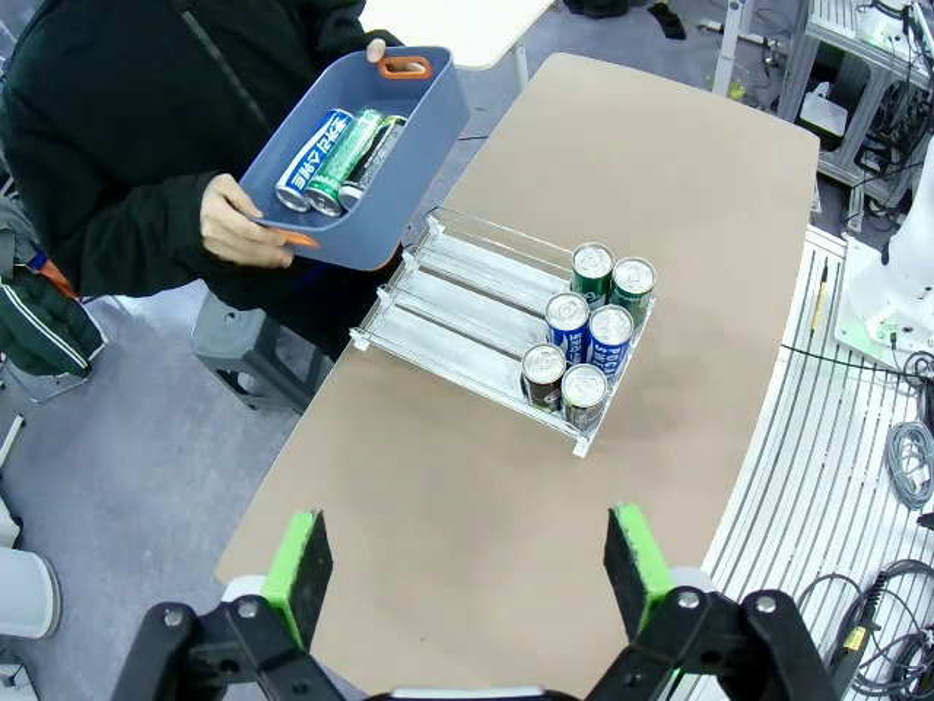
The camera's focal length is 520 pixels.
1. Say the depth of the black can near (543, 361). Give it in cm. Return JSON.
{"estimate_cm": 60.2}
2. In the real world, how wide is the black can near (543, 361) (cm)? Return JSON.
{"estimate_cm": 4.4}
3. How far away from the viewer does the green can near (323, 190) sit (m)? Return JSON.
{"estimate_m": 0.566}
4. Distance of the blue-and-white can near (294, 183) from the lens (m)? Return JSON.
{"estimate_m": 0.582}
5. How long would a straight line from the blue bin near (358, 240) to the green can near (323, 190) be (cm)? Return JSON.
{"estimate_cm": 8.3}
